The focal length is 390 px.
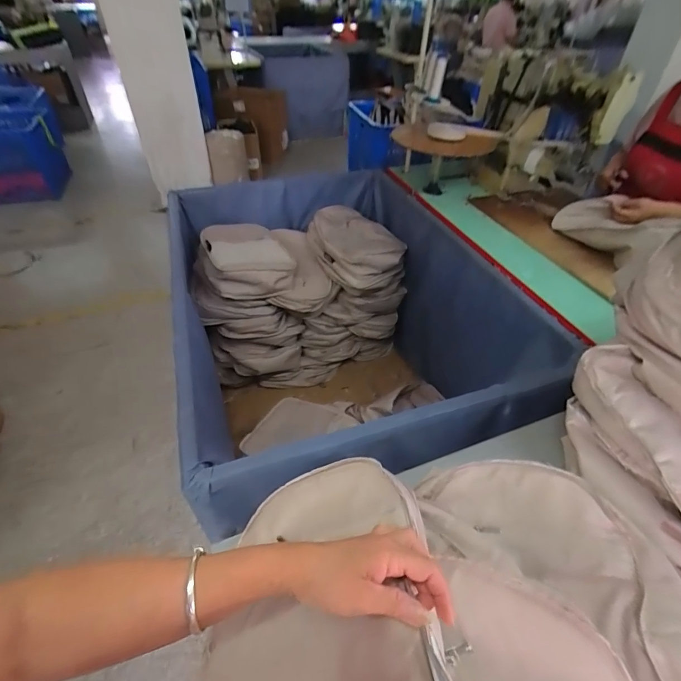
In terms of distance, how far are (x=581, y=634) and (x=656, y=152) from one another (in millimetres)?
1351

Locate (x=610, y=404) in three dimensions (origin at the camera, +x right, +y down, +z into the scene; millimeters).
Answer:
(379, 90, 547)

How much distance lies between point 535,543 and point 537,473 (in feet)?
0.299

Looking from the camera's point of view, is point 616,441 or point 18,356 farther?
point 18,356

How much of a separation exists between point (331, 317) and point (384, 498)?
111.1cm

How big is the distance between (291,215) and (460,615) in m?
1.458

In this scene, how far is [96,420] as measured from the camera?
149.7 centimetres

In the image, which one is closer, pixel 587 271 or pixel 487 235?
pixel 587 271

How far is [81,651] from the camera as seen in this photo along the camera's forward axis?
11.39 inches

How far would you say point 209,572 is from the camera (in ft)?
1.087

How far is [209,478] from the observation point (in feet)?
2.039

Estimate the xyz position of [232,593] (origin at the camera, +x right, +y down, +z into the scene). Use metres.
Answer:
(-0.088, 0.207, 0.319)

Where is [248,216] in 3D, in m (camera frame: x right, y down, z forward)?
(-0.363, -0.491, 1.540)

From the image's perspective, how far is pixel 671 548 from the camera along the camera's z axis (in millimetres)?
474

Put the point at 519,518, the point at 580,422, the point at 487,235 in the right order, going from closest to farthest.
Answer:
the point at 519,518, the point at 580,422, the point at 487,235

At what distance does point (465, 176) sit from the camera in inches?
60.67

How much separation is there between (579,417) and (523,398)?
16.4 cm

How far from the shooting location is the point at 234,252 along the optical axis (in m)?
1.326

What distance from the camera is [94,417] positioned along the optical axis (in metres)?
1.501

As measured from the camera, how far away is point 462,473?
0.574m

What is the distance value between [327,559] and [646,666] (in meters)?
0.379

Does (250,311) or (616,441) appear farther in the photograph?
(250,311)

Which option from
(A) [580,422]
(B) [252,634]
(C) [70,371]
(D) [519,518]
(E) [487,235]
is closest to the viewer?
(B) [252,634]
